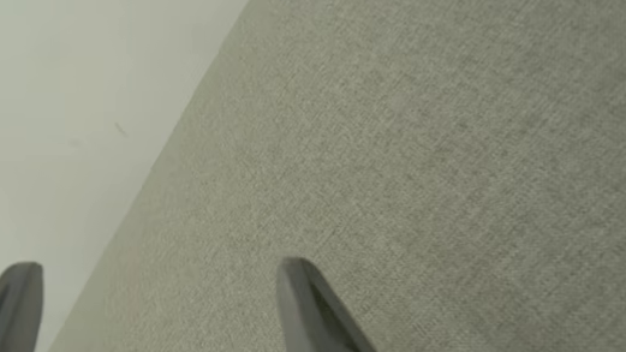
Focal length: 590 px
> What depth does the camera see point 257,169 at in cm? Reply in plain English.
The depth is 27.8 centimeters.
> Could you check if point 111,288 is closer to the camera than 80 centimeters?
yes
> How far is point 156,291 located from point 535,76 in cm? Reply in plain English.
I get 21.2 centimeters.
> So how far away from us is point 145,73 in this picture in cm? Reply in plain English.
Estimated at 57.7 centimeters.
